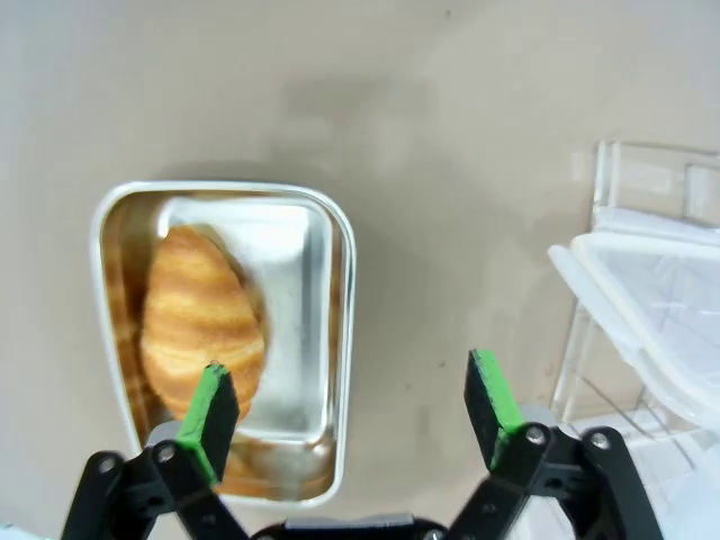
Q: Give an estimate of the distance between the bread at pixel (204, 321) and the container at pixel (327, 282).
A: 7.4 cm
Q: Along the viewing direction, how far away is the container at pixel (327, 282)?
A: 23.9 cm
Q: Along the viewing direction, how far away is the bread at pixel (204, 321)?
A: 20.4 cm
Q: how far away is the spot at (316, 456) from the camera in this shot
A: 26.6 cm
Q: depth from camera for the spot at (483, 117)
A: 21.2 cm
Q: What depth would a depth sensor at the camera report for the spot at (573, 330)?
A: 25.0 cm
